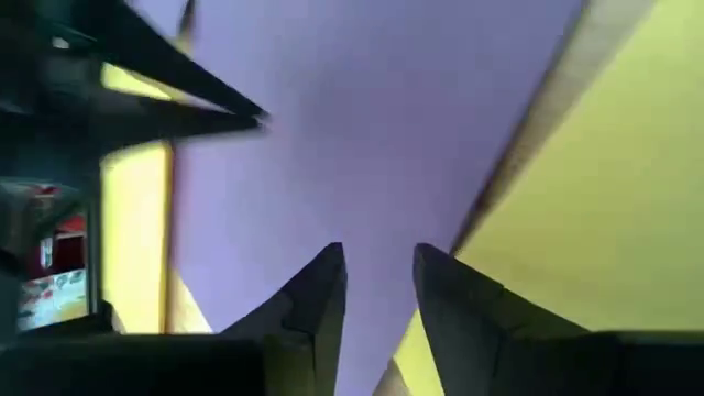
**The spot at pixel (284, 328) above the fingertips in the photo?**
No.

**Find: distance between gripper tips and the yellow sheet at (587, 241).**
That's about 5.3 centimeters.

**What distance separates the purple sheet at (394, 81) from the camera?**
The depth is 13.3 centimeters.

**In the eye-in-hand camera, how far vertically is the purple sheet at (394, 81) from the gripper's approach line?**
Roughly 5.0 centimeters up.

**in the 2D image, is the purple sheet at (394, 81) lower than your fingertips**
No.

